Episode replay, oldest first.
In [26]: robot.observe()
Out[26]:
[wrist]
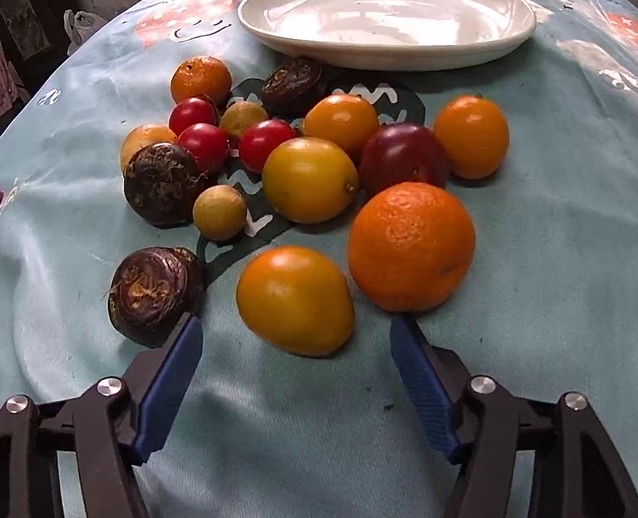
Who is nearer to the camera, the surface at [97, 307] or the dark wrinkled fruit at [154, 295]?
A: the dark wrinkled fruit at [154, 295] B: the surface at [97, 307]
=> A
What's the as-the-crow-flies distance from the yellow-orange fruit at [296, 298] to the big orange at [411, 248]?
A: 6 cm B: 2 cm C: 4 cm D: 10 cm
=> C
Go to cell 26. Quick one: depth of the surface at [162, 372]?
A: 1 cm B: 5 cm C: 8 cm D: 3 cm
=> C
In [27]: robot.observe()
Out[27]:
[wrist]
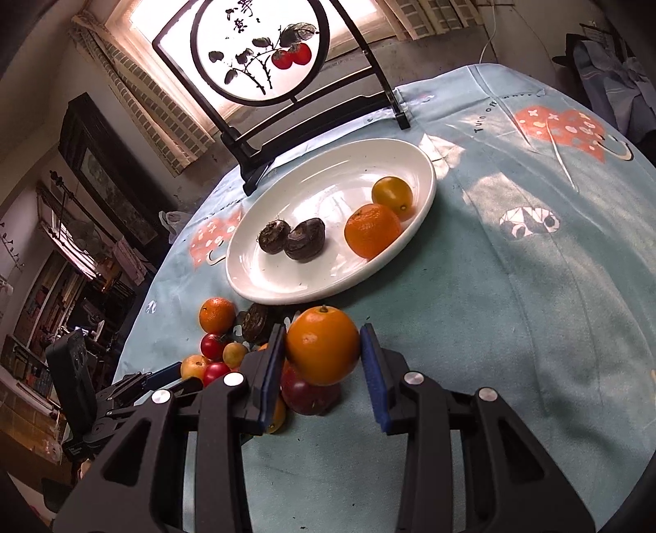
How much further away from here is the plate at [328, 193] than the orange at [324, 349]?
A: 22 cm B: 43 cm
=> A
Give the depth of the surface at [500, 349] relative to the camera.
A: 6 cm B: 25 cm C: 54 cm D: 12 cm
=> D
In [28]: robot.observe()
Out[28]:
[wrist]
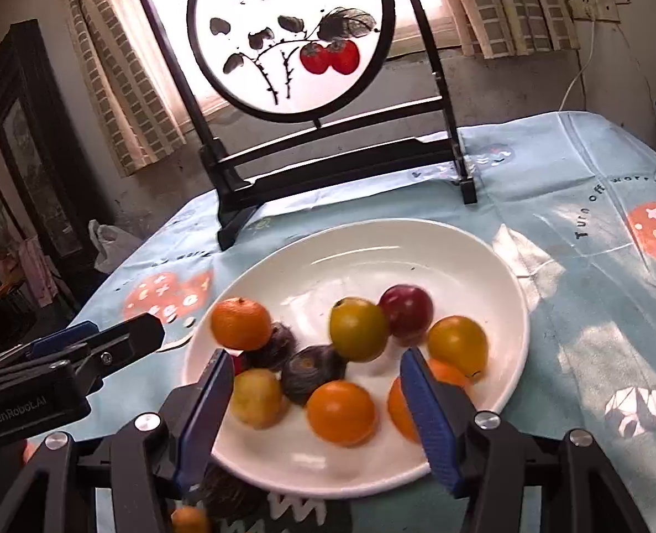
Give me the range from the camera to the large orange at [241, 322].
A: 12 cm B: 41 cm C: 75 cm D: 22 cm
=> D
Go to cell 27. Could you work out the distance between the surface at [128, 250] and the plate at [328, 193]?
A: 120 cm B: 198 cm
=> B
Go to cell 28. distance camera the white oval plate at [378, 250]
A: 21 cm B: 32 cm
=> B
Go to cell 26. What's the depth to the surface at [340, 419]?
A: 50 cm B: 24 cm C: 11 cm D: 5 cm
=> C
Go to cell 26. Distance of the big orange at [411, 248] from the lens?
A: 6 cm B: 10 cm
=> B
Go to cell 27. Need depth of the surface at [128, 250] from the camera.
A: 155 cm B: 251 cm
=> A
